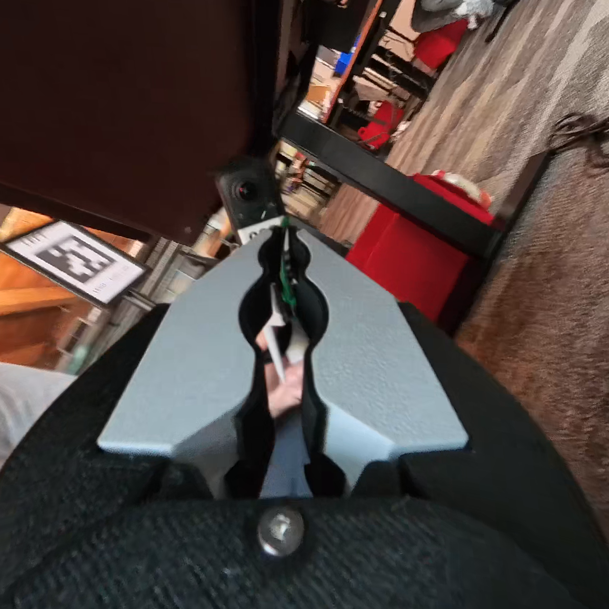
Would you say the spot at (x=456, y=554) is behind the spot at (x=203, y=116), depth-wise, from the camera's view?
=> No
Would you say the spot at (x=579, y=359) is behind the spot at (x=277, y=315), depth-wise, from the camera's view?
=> Yes
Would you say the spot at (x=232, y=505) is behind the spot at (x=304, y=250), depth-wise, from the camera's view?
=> No
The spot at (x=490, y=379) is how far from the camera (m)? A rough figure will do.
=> Approximately 0.08 m
